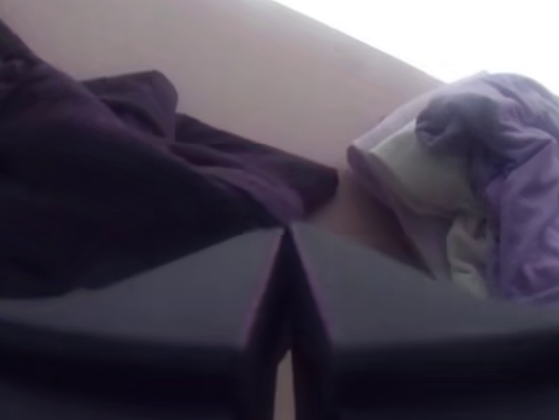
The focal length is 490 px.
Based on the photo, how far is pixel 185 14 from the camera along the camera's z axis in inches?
19.37

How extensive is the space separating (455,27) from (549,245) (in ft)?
1.757

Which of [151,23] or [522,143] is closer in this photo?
[522,143]

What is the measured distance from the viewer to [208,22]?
1.623 feet

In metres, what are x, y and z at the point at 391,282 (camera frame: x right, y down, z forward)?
(0.015, 0.010, 0.063)

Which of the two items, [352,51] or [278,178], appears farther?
[352,51]

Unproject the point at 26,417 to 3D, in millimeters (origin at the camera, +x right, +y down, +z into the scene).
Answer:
(-23, 21, 39)

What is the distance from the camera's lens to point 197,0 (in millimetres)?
508

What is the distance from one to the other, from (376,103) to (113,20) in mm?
292

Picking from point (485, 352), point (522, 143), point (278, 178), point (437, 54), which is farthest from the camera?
point (437, 54)

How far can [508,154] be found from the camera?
30.9cm

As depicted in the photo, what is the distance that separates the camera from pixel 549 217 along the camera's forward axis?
0.934ft

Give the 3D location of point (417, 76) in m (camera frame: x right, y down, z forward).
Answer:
(0.162, -0.153, 0.542)

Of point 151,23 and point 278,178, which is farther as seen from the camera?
point 151,23

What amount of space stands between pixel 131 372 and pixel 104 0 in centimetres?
52.3

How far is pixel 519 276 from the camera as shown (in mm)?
271

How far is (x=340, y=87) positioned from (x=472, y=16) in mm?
338

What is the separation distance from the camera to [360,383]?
1.66 inches

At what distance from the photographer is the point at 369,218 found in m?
0.421

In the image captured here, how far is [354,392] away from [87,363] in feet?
0.079

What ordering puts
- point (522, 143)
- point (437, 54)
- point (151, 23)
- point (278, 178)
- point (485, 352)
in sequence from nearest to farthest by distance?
point (485, 352), point (522, 143), point (278, 178), point (151, 23), point (437, 54)

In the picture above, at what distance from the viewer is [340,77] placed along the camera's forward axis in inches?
19.87

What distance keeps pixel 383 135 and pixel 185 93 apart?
0.184m
